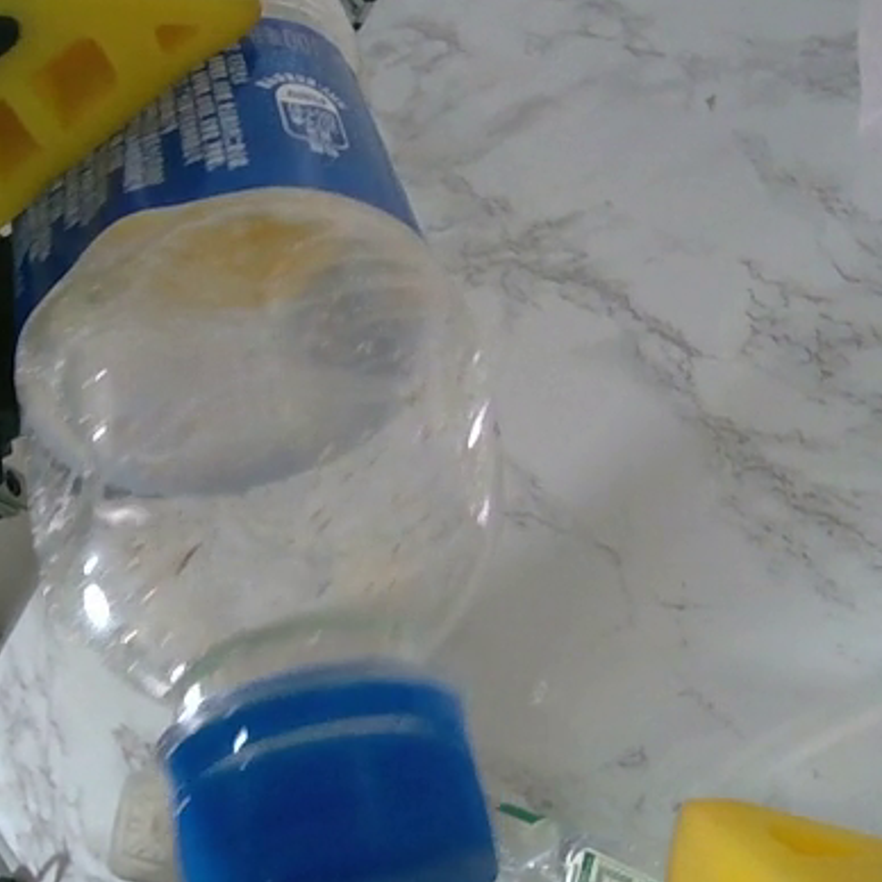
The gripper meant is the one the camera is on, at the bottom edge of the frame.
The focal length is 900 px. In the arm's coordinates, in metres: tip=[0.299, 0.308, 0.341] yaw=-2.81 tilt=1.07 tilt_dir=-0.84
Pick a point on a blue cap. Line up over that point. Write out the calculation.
Blue cap: pixel (319, 796)
Going straight down, the gripper lands at: (323, 841)
Offset right in the picture: about 0.005 m
Offset up in the picture: about 0.003 m
Picture right, in the arm's axes = (cos(yaw), sin(yaw)) = (cos(-2.81), sin(-2.81)) = (-0.946, -0.326)
Picture up, in the arm's axes = (-sin(yaw), cos(yaw)) = (0.326, -0.946)
Move = offset right * picture right + offset up * picture up = 0.005 * (-0.946, -0.326) + 0.003 * (0.326, -0.946) = (-0.004, -0.004) m
New position = tip + move = (0.299, 0.308) + (-0.004, -0.004) = (0.295, 0.304) m
Distance to move = sqrt((-0.004)^2 + (-0.004)^2) = 0.006 m
Lined up before moving (within 0.02 m)? 0.006 < 0.02, so yes
